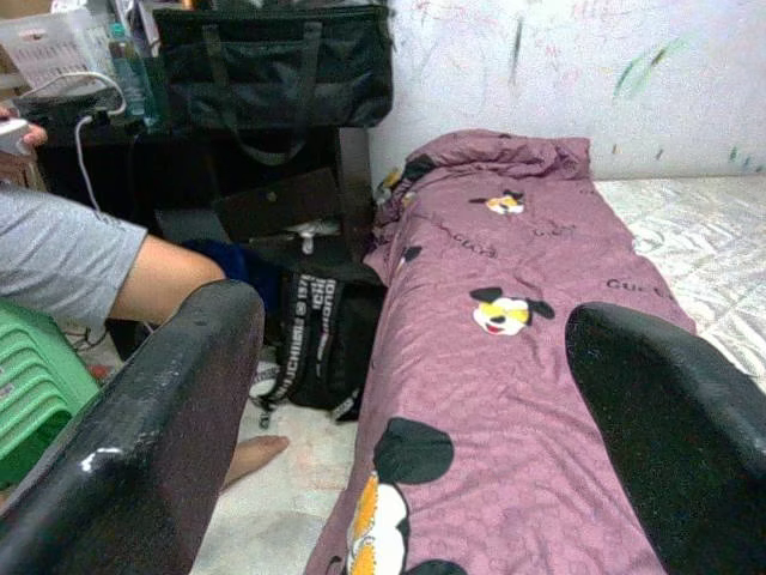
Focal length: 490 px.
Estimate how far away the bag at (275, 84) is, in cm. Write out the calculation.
Physical size ≈ 45.1 cm
Opposite edges: (166, 89), (392, 80)
Size in the image = √((392 − 166)² + (89 − 80)²) = 226 px
Distance from the camera = focal length × physical size ÷ size in the image = 490 × 45.1 ÷ 226 = 97.8 cm
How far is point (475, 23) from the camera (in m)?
1.21
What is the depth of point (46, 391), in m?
0.74
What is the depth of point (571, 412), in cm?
55.6
